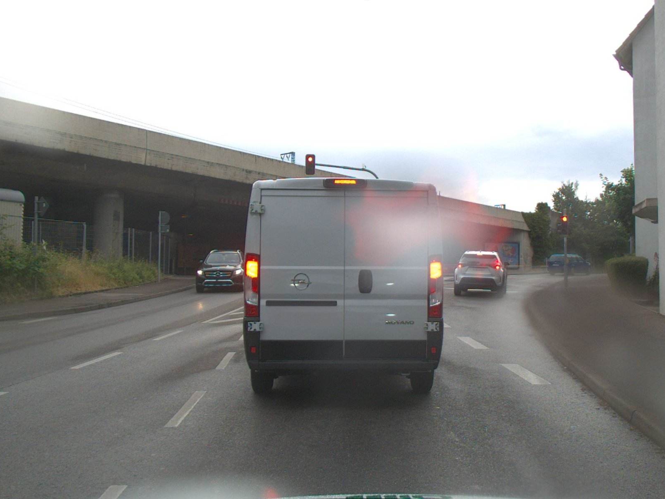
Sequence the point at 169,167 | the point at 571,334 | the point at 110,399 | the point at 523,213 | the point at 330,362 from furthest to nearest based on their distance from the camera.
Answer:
the point at 523,213
the point at 169,167
the point at 571,334
the point at 110,399
the point at 330,362

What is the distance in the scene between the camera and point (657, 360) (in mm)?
8686

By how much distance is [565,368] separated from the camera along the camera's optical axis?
29.8 feet

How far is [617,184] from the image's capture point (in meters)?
33.0

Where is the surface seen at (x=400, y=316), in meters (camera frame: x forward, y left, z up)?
(6.69, -0.69, -0.64)

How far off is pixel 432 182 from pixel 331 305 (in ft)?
5.12

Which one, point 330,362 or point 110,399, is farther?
point 110,399

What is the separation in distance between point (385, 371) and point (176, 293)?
19.8m

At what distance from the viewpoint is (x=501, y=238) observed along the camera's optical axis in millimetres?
71445

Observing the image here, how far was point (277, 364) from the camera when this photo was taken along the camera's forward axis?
21.5 feet

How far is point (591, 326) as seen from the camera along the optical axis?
1261 centimetres

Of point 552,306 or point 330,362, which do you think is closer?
point 330,362

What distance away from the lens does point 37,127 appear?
30.7m

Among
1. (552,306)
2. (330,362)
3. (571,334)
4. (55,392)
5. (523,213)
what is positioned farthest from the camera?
(523,213)

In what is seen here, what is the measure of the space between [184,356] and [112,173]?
28.7m

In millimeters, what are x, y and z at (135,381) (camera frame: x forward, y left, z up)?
(8205, 2363, -1509)

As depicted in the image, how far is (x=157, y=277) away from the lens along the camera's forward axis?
108ft

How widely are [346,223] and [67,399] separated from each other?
11.3 feet

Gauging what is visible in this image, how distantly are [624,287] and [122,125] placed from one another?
2491cm

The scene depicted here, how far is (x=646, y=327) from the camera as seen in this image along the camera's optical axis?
40.1ft

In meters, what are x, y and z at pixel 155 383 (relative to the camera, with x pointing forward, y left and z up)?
(8.08, 2.10, -1.51)

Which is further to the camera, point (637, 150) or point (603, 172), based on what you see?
point (603, 172)

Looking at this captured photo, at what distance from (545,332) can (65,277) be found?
1610 centimetres
